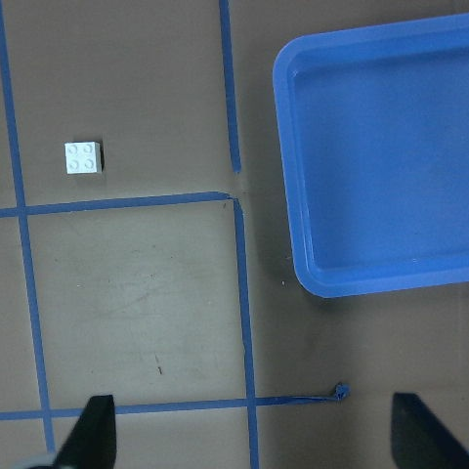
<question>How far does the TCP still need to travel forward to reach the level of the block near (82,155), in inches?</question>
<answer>About 13 in.</answer>
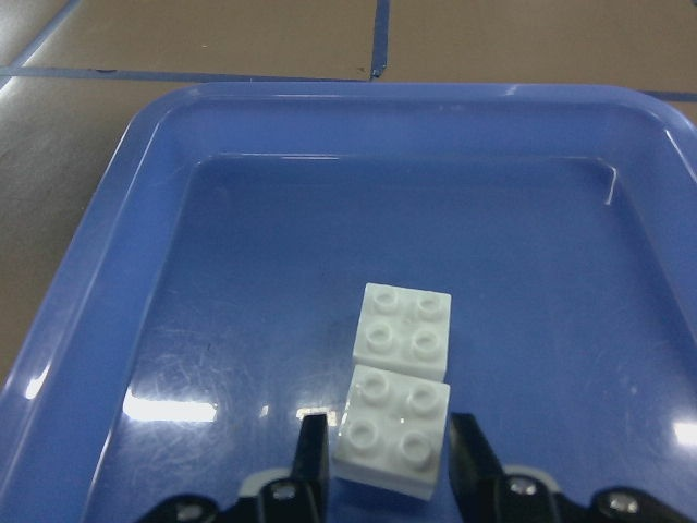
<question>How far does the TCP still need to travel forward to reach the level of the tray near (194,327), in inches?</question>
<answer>About 2 in.</answer>
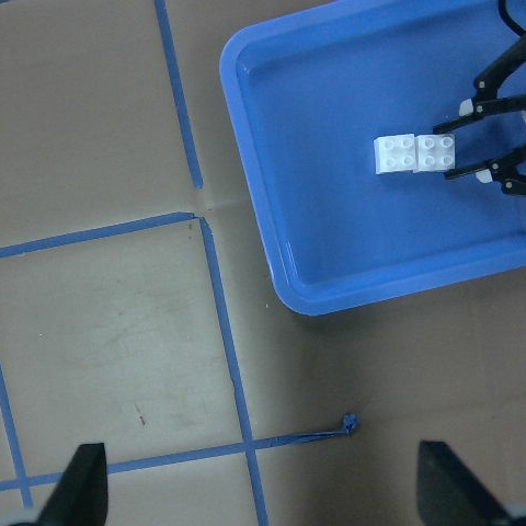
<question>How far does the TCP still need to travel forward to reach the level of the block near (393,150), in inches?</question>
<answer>About 13 in.</answer>
